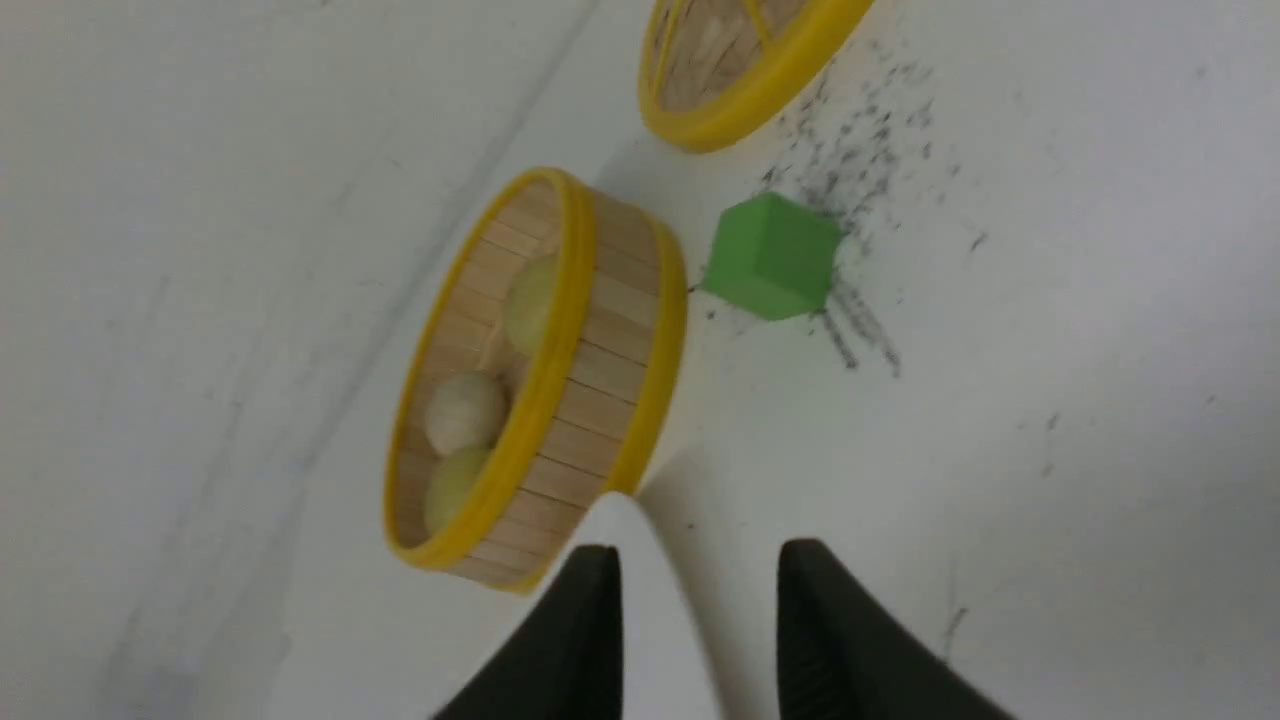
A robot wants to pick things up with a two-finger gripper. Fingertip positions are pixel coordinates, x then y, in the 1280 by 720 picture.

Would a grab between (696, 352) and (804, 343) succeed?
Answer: No

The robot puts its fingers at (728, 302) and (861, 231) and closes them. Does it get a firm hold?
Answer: Yes

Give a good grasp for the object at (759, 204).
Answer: [[780, 359], [815, 178]]

